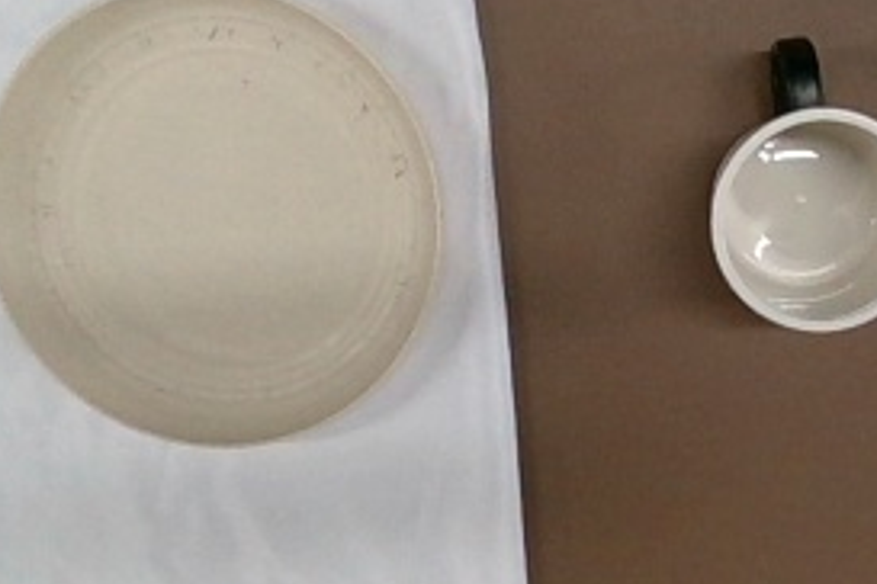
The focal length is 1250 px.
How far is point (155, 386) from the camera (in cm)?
61.8
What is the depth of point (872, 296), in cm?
56.5
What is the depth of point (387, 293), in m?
0.612
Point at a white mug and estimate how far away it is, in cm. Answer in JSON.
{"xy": [823, 219], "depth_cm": 60.4}
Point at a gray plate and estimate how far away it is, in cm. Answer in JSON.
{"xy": [210, 210], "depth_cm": 60.8}
